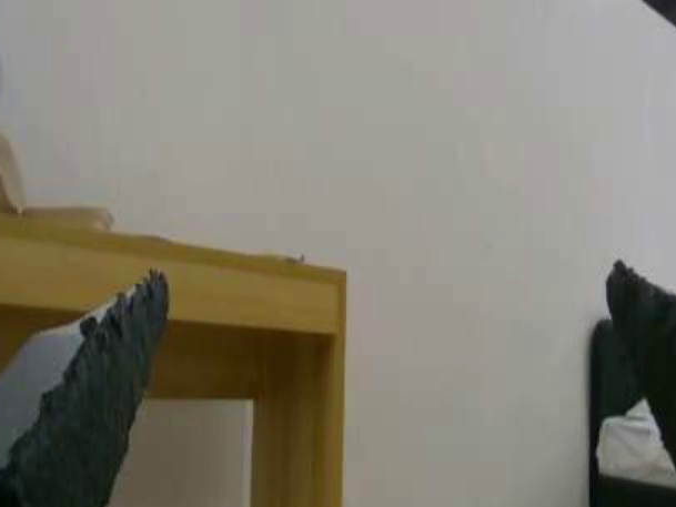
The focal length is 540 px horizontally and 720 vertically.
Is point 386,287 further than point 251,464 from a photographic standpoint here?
Yes

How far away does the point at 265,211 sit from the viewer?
1513mm

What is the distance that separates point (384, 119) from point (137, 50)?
30.00 inches

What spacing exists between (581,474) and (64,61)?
6.910ft

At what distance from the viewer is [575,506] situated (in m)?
2.107

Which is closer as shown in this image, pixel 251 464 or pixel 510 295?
pixel 251 464

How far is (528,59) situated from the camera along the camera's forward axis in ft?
7.165

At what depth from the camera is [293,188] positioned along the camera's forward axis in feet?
5.142

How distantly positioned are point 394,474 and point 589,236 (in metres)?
1.267

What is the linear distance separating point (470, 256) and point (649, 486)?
3.323 ft

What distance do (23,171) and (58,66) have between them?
0.206 m

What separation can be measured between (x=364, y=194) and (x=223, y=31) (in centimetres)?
54.2

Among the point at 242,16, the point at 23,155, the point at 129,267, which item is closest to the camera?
the point at 129,267

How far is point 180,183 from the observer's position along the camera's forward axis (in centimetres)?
139.6

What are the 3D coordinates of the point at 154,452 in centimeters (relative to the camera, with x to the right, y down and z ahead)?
(-44.1, 36.2, 129.2)

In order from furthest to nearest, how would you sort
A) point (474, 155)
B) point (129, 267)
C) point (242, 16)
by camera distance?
point (474, 155)
point (242, 16)
point (129, 267)

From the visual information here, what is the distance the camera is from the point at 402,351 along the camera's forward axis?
67.51 inches

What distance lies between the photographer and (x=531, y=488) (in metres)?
1.977

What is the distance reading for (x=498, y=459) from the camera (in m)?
1.900

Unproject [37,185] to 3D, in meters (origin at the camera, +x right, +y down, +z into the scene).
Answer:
(-0.670, -0.112, 1.222)

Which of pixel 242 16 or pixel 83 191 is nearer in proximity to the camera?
pixel 83 191

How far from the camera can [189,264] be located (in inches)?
38.36

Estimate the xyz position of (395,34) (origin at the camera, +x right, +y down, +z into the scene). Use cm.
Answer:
(19.6, -54.3, 182.5)
